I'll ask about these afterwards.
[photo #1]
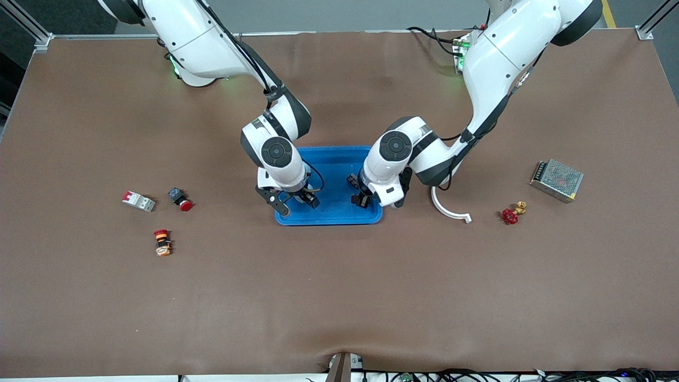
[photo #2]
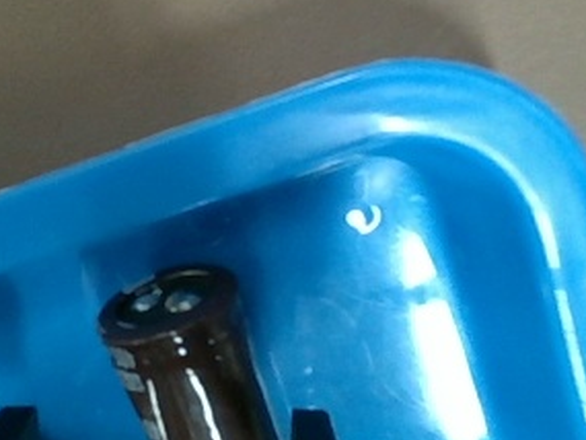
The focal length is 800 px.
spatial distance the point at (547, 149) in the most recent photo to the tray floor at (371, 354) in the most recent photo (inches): 2.7
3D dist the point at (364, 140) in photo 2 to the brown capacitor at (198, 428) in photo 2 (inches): 2.5
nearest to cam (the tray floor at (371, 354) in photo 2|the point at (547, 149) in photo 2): point at (547, 149) in photo 2
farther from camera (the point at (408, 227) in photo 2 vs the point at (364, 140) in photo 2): point at (408, 227) in photo 2
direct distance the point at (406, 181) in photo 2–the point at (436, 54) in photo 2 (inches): 1.1
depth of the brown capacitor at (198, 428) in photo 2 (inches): 6.0
